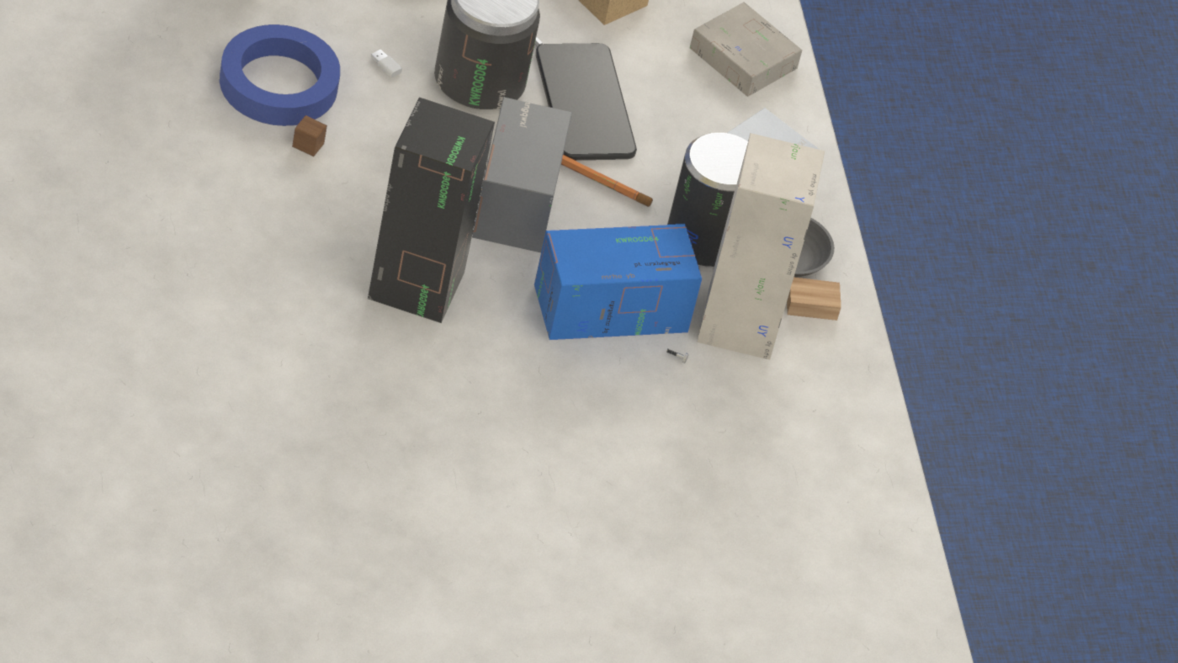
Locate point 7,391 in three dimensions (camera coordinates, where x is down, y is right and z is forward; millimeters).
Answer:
(52, -506, 3620)

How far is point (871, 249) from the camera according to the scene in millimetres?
5124

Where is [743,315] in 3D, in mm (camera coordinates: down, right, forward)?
(-14, 139, 3756)

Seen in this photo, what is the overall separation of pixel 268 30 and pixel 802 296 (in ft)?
1.88

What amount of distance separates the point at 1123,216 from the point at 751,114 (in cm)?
133.4

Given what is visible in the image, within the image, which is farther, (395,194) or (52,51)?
(52,51)

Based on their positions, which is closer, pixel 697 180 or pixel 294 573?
pixel 294 573

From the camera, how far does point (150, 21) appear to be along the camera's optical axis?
12.995 ft

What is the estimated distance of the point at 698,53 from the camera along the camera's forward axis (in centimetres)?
404.8

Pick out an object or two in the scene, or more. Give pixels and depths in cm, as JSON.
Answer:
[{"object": "box", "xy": [761, 246], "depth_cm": 369.0}]

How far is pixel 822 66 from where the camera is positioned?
210.06 inches

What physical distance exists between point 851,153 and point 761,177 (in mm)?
1590

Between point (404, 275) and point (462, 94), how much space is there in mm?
275

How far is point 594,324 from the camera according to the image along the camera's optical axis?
3.76 m

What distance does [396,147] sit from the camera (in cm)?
362.0

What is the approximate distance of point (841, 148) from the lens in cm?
523.8

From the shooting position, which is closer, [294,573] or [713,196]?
[294,573]

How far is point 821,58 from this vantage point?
5.34 m
